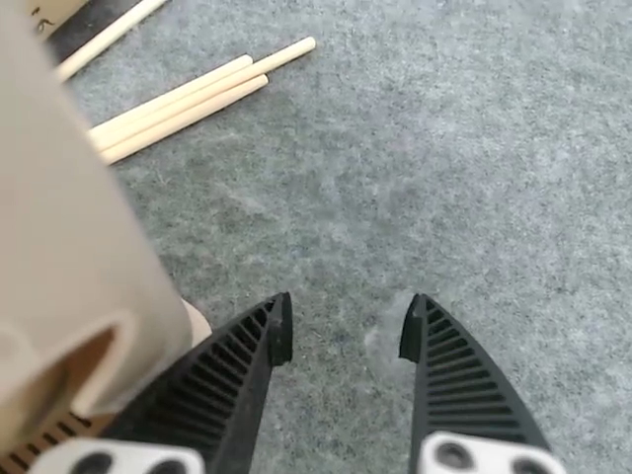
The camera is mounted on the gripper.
Comparing the surface at (x=438, y=84) and the surface at (x=262, y=447), the smaller distance from the camera belongs to the surface at (x=262, y=447).
The estimated depth of the surface at (x=214, y=434) from the camera is 8 cm.
Seen from the camera, the surface at (x=338, y=96) lies at a depth of 21 cm.
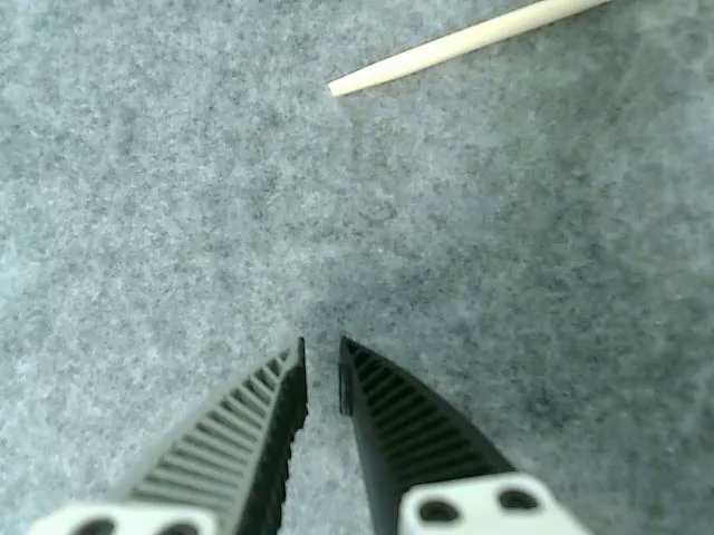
Comparing the surface at (x=626, y=177) and the surface at (x=122, y=505), the smaller distance from the camera belongs to the surface at (x=122, y=505).
The estimated depth of the surface at (x=424, y=136) from the camera is 13 cm.
Seen from the camera, the surface at (x=640, y=392) lies at a depth of 13 cm.
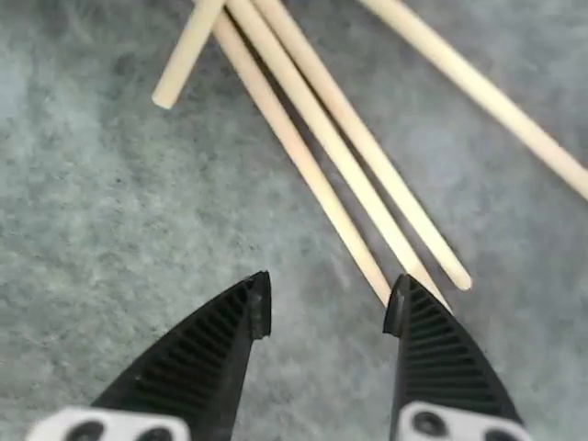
Comparing the surface at (x=430, y=248) and the surface at (x=84, y=28), the smaller distance from the camera belongs to the surface at (x=84, y=28).
The estimated depth of the surface at (x=314, y=42) from the camera is 12 cm.
Seen from the camera, the surface at (x=143, y=95) lies at a depth of 13 cm.
